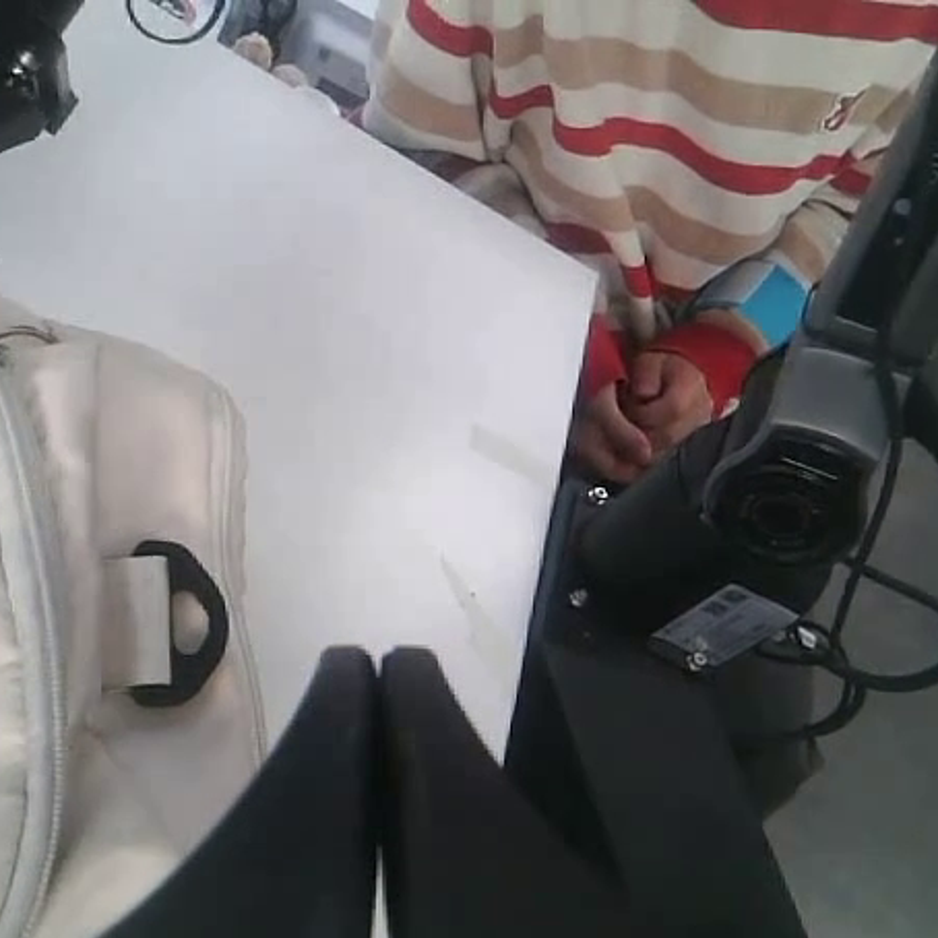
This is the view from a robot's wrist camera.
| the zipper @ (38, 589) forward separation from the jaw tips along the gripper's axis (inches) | 3.7 |
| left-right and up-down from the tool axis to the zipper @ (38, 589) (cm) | 7.2 left, 3.3 down |
